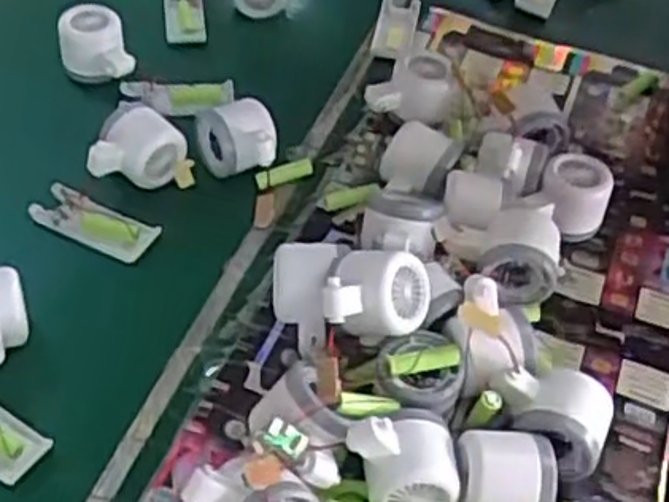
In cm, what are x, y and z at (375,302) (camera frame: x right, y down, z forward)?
(2.7, 3.4, 63.4)

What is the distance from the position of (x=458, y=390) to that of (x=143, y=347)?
23.3cm

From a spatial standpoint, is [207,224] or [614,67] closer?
[207,224]

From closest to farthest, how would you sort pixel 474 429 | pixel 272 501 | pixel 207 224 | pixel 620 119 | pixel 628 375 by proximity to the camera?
pixel 272 501 → pixel 474 429 → pixel 628 375 → pixel 207 224 → pixel 620 119

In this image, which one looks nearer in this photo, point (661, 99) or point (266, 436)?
point (266, 436)

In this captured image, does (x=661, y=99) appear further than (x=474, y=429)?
Yes

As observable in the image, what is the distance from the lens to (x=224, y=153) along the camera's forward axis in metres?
0.804

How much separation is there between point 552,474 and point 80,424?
31.6cm

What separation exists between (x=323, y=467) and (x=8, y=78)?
52.2 centimetres

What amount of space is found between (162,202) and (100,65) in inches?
6.60

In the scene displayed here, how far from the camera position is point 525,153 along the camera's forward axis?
30.63 inches

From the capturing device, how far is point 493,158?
2.541ft

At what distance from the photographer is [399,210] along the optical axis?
0.722 metres

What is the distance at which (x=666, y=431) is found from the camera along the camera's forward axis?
2.242ft

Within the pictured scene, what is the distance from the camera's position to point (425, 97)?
85.9 centimetres

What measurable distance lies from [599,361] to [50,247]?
17.10 inches

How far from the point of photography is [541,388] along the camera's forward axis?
63.4 centimetres

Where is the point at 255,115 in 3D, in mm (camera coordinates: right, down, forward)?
(-67, -115, 809)

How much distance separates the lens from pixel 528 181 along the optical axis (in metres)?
0.781

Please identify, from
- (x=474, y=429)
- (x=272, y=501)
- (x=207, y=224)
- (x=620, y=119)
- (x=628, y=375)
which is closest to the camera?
(x=272, y=501)

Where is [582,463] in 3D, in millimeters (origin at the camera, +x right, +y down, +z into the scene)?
(162, 139, 629)

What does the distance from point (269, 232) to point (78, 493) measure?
26.1 centimetres

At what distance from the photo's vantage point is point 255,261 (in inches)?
30.07
